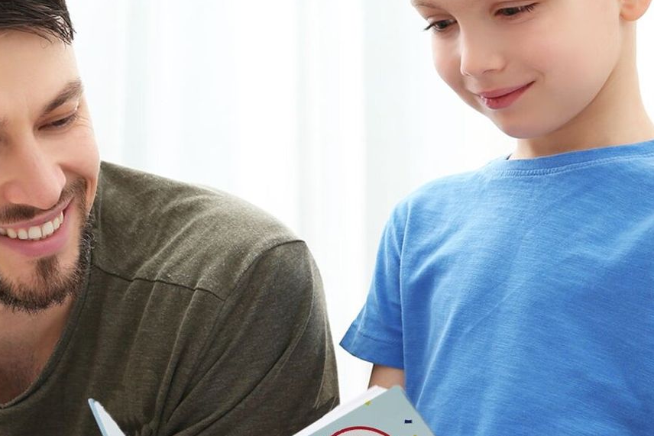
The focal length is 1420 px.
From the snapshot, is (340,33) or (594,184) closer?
(594,184)

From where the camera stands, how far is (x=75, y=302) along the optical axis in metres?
1.25

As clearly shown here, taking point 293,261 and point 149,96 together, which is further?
point 149,96

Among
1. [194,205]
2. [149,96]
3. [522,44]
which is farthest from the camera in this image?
[149,96]

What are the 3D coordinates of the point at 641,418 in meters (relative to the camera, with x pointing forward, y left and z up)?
(1.05, -0.22, -0.14)

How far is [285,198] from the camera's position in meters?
2.90

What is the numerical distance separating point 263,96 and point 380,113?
33 cm

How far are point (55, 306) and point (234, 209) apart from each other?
0.19m

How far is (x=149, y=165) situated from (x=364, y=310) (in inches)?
57.2

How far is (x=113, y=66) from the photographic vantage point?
8.48 ft

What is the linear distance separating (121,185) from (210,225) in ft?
0.46

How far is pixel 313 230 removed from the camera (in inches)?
116

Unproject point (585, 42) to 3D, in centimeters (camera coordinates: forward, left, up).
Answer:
(109, -19, 13)

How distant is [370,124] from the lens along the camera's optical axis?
3.12 metres

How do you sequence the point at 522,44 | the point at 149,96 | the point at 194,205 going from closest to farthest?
the point at 522,44, the point at 194,205, the point at 149,96

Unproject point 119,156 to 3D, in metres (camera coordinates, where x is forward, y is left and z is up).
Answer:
(2.60, 0.38, 0.11)

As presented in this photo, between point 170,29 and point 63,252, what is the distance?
1584 millimetres

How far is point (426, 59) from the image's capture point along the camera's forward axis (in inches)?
125

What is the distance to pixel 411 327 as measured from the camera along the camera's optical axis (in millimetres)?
1206

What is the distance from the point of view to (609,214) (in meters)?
1.10

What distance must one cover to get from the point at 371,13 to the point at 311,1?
181 millimetres

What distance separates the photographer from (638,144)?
3.76ft

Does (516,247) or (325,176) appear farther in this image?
(325,176)
